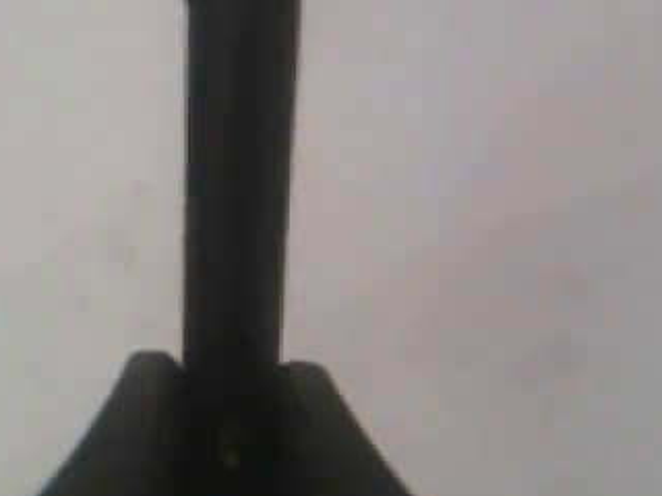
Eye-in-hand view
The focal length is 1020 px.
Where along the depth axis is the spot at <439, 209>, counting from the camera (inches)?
8.5 inches.

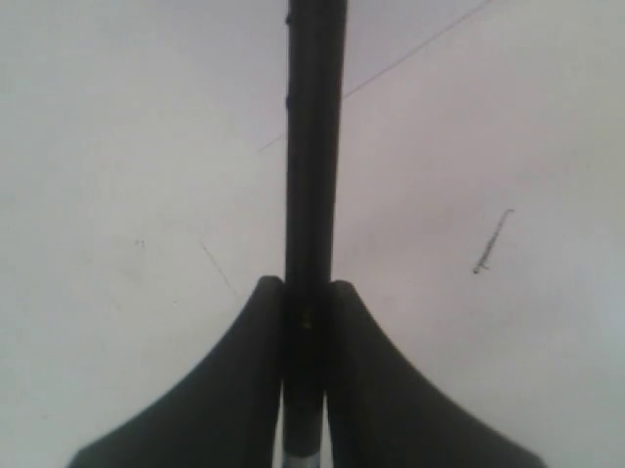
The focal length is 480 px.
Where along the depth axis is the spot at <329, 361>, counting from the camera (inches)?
4.1 inches.

